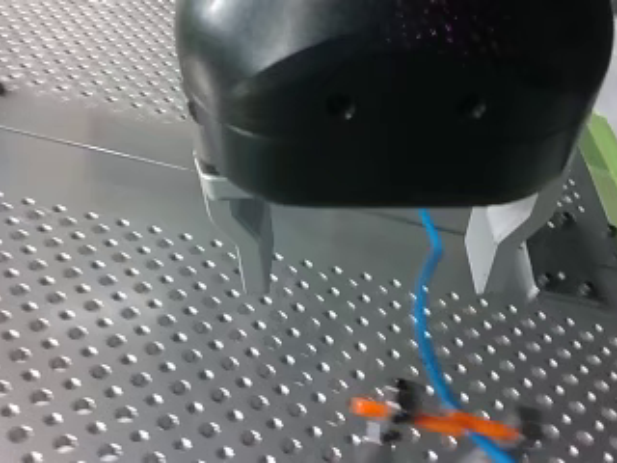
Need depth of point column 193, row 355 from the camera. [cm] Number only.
31
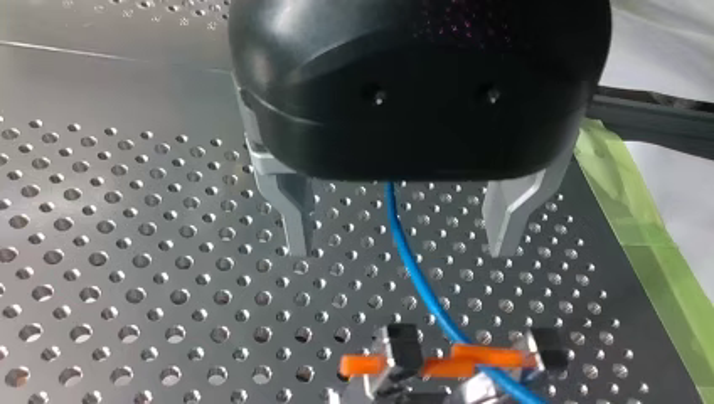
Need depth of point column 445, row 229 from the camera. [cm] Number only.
32
